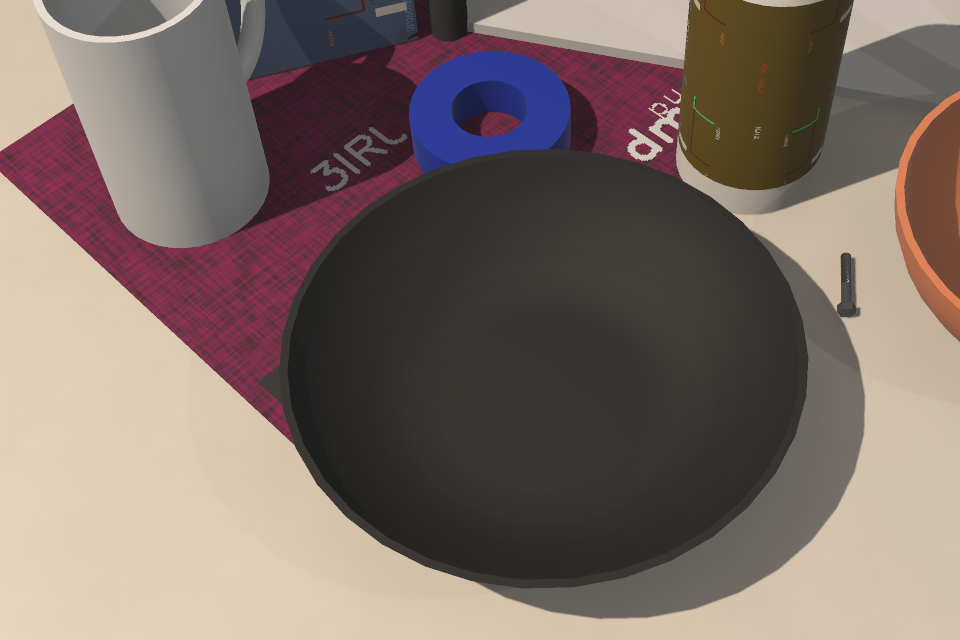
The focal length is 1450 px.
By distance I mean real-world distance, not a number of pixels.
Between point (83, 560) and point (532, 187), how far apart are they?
0.713ft

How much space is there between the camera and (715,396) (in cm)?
52.5

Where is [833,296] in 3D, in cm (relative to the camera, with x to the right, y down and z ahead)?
(13.7, -0.9, 56.2)

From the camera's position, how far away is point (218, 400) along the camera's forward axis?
1.801ft

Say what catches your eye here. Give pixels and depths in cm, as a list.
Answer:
- bolt (846, 302): 55.3 cm

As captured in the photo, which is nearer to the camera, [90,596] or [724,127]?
[90,596]

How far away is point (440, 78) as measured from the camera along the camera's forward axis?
2.014 ft

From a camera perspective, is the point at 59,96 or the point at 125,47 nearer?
the point at 125,47

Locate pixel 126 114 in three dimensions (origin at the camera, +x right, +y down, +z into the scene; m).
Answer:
(-0.129, -0.075, 0.528)

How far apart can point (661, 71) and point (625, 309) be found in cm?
13.4

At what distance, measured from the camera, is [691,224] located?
54.8cm

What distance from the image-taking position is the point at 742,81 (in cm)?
52.9

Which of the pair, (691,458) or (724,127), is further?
(724,127)

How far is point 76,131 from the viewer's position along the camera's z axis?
63.3cm

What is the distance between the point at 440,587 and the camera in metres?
0.500

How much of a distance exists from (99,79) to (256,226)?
104 millimetres

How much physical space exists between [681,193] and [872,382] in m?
0.100

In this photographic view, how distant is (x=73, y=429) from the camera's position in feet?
1.788
